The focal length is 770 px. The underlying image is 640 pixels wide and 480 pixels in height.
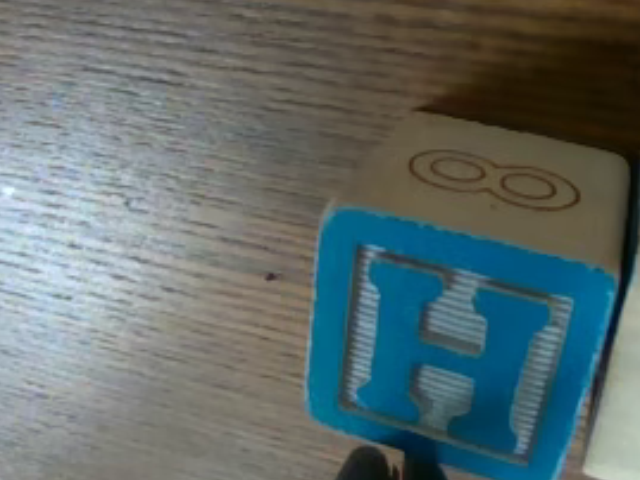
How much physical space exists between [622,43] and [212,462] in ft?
0.35

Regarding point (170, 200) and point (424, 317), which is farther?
point (170, 200)

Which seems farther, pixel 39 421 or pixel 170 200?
pixel 39 421

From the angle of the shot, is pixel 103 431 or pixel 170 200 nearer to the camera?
pixel 170 200

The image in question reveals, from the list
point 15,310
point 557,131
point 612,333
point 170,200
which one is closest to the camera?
point 612,333

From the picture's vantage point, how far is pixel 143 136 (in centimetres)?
12.2

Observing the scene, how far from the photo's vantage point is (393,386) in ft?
0.28

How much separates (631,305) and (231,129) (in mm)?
65

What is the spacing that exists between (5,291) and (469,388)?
0.336 feet

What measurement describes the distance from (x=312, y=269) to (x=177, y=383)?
0.04 metres

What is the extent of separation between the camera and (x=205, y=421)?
147mm

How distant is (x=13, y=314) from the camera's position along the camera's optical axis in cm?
15.3

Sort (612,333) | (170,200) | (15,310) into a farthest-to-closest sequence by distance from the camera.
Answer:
(15,310)
(170,200)
(612,333)

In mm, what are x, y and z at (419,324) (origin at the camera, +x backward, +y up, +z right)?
(-79, -9, 10)

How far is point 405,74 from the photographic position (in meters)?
0.10

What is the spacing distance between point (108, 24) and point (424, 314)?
0.07m

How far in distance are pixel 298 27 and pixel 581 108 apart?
0.128 ft

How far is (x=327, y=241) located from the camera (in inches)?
3.13

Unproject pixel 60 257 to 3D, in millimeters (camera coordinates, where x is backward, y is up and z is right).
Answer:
(-141, -3, -45)

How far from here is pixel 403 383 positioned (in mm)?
84

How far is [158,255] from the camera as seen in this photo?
13.2 centimetres

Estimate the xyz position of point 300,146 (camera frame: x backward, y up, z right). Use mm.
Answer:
(-112, 14, -2)

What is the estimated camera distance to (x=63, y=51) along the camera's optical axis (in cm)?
12.1
